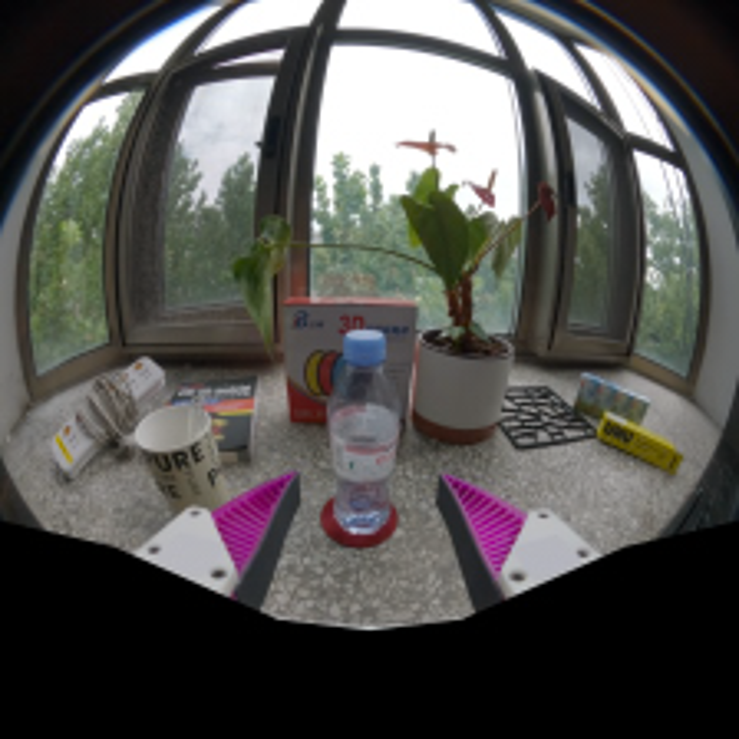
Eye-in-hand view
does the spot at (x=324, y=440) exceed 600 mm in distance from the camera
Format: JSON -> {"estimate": false}
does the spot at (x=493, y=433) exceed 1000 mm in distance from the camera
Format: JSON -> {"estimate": false}
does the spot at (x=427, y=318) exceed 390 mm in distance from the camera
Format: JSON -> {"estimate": true}
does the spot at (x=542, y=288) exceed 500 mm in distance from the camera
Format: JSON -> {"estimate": true}
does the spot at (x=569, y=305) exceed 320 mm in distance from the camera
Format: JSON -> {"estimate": true}
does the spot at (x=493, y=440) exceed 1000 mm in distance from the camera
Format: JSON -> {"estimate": false}
